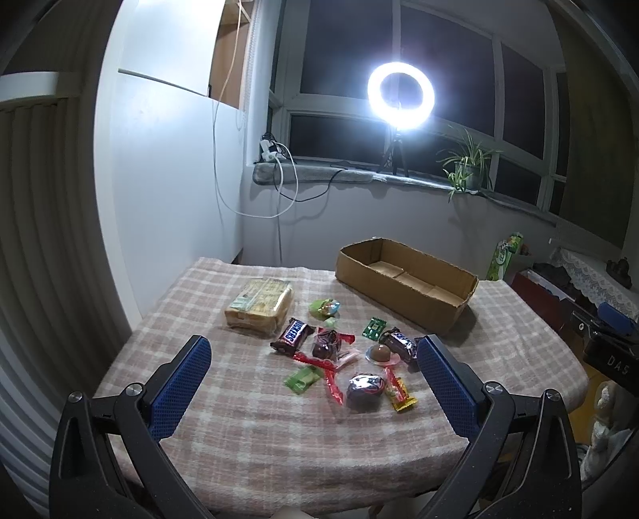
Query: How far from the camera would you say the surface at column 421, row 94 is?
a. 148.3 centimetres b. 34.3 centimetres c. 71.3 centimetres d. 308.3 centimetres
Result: c
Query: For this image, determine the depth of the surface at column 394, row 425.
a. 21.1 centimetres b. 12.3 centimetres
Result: a
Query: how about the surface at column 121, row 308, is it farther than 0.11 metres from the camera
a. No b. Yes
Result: b
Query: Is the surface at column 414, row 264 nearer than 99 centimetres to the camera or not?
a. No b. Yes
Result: b
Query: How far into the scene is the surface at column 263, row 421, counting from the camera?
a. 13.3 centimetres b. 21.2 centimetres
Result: b
